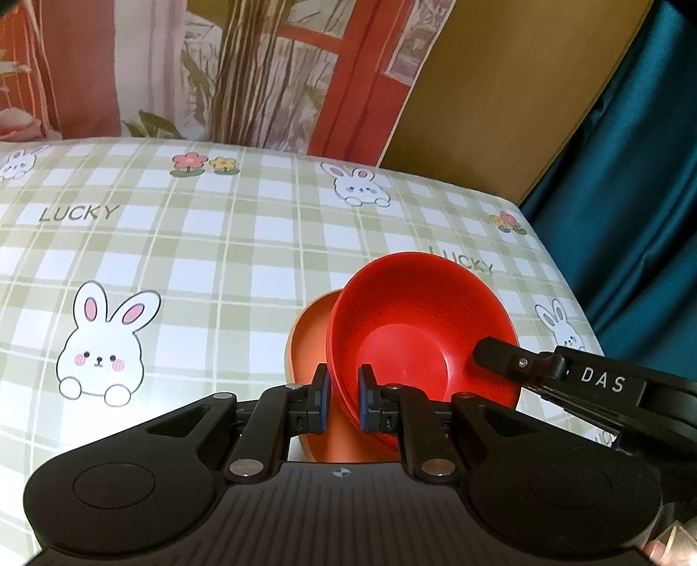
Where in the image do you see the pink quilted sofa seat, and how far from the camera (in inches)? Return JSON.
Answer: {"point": null, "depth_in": null}
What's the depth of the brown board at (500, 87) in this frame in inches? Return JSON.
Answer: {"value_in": 13.5}
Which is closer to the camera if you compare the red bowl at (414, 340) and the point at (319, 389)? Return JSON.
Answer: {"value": "point at (319, 389)"}
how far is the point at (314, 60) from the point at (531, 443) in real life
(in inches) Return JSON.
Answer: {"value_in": 15.2}
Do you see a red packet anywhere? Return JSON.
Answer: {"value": false}
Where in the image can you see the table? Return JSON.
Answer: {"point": [217, 243]}
